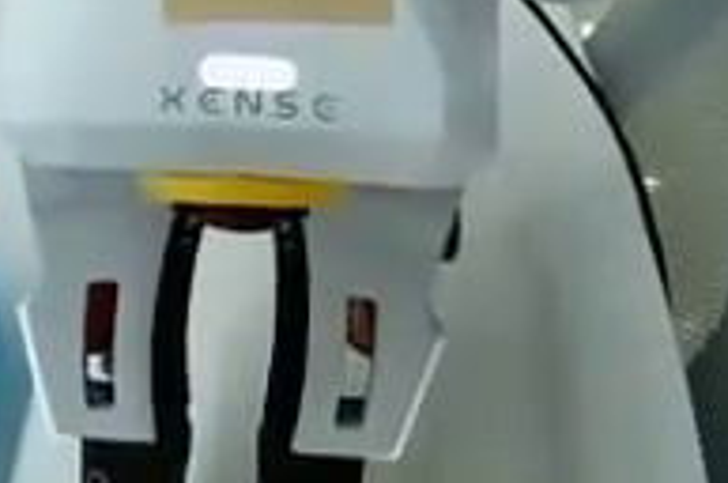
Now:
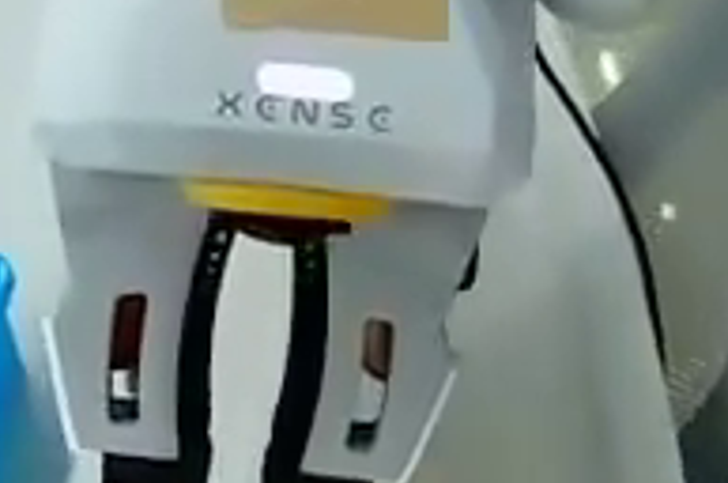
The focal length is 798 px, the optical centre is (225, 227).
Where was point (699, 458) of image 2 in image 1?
[710, 389]
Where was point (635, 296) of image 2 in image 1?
[636, 237]
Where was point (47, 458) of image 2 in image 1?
[8, 383]
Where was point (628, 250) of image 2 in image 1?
[626, 191]
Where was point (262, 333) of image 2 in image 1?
[238, 253]
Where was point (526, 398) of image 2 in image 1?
[521, 322]
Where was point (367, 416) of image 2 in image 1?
moved
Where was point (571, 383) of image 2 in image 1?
[568, 308]
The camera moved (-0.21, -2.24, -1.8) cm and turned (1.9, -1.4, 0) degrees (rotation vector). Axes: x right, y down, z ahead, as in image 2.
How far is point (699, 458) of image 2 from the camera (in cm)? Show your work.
Same point in image 1: (710, 389)
Lens distortion: too large to triangulate
Depth ~ 29.1 cm
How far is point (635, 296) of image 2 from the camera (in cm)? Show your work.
Same point in image 1: (636, 237)
Lens distortion: too large to triangulate
Depth ~ 31.6 cm
